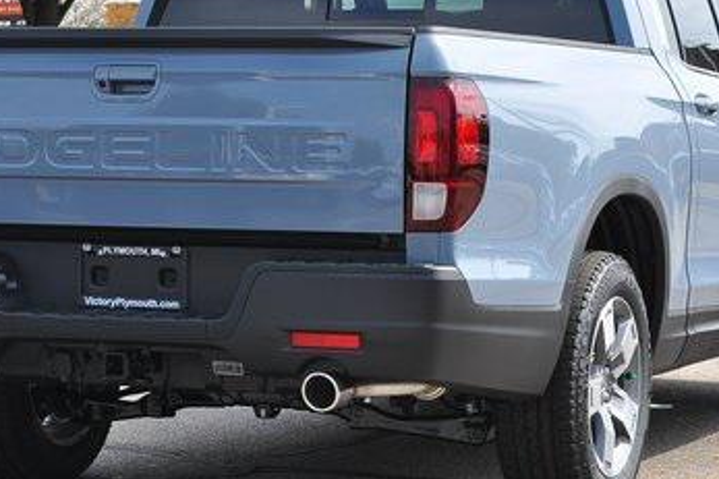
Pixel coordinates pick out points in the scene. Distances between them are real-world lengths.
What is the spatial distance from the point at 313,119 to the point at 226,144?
0.28 m

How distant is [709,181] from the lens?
25.5 feet

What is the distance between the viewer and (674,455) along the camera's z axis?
8273 mm

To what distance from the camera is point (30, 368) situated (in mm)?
6520

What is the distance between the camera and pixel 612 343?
6.93m

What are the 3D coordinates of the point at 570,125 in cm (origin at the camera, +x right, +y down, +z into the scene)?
(64, -34, 659)

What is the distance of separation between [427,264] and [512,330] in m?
0.38

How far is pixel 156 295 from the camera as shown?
20.7 ft

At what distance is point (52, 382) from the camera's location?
670 centimetres

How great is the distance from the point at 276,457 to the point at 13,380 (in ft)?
4.92

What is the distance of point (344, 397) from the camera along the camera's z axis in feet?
20.3

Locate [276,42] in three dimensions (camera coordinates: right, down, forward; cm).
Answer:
(-23, -56, 618)

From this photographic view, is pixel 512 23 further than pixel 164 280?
Yes

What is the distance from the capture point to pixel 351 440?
8575 mm

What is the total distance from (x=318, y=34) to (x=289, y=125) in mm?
270

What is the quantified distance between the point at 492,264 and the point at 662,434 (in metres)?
2.85

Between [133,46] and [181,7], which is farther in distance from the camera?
[181,7]

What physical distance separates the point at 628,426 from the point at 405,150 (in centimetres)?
153

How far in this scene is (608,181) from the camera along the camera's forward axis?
268 inches

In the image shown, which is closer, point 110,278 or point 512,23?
point 110,278

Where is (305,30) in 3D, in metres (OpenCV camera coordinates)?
(-0.15, -0.59, 6.13)
